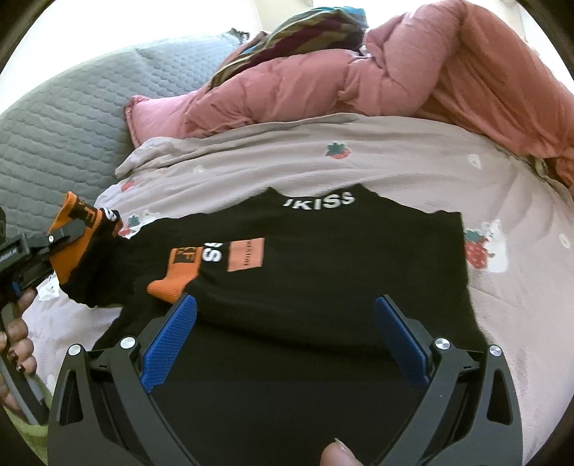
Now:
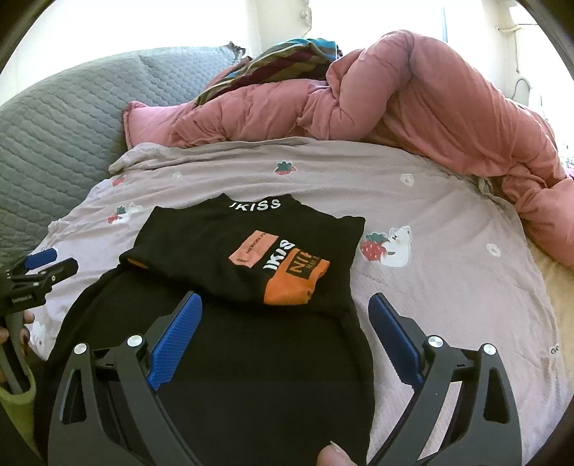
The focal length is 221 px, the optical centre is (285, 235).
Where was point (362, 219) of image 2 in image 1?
[459, 215]
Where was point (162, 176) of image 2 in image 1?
[180, 172]
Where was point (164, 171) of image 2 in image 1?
[182, 167]
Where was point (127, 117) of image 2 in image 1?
[130, 113]
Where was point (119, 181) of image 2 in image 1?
[128, 185]
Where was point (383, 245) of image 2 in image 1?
[484, 245]
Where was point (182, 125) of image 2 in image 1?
[197, 111]
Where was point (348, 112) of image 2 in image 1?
[402, 83]
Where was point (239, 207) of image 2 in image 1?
[299, 205]
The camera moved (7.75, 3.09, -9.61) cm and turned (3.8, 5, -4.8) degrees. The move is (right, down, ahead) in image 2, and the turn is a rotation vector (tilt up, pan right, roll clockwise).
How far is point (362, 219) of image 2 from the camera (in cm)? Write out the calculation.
In image 1: (459, 215)
Lens distortion: too large to triangulate
Depth by eye ≈ 32.3 cm
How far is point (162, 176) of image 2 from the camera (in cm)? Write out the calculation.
In image 1: (180, 172)
Lens distortion: too large to triangulate
Depth by eye ≈ 56.1 cm
